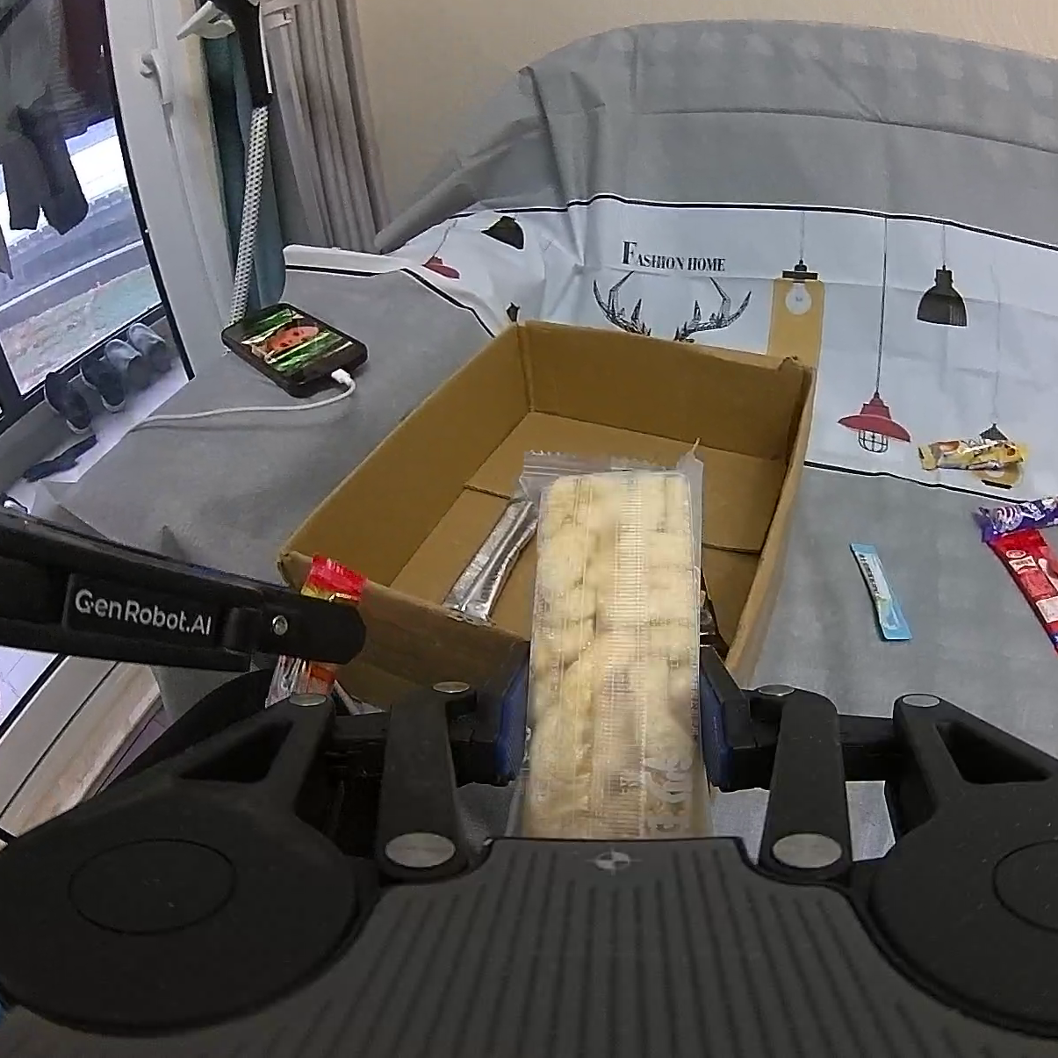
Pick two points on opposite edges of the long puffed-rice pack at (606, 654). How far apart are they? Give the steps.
Physical size ≈ 3.4 cm
Edge pixels: (531, 656), (698, 652)
Apparent size = sqrt((698 - 531)^2 + (656 - 652)^2) = 167 px
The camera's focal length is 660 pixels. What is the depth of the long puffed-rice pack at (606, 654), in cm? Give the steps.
Distance = focal length * physical size / apparent size = 660 * 3.4 / 167 = 13.4 cm
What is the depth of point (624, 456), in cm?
60.1
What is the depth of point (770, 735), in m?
0.094
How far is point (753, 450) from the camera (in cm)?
59.2
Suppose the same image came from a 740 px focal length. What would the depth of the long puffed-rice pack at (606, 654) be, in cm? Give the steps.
Distance = focal length * physical size / apparent size = 740 * 3.4 / 167 = 15.1 cm
